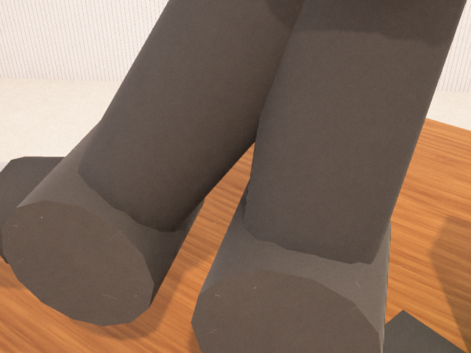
Relative to the camera, is the spot at pixel (238, 117) farther off than the spot at pixel (134, 16)? Answer: no
Relative to the camera, is the spot at pixel (446, 86) farther off than the spot at pixel (284, 65)? Answer: yes
Relative to the camera, is the spot at pixel (173, 48) farther off than the spot at pixel (187, 346)? Answer: no
Determine the distance from the spot at pixel (238, 117) to the spot at pixel (284, 65). Answer in centimeters. Leave out the unit. Answer: 3.9
What's the distance from my viewpoint to the spot at pixel (198, 307) in centimeters? Leave out the unit. Answer: 29.9
